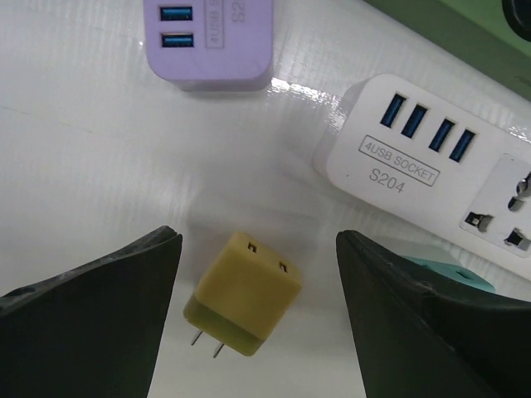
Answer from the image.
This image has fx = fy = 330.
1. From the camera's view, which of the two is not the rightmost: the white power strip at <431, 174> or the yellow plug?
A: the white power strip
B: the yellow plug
B
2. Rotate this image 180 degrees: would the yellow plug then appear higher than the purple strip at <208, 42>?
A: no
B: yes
B
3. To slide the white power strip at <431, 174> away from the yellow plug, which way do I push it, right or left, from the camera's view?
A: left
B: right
B
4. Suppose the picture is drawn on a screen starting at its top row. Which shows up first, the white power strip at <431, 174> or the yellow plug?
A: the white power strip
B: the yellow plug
A
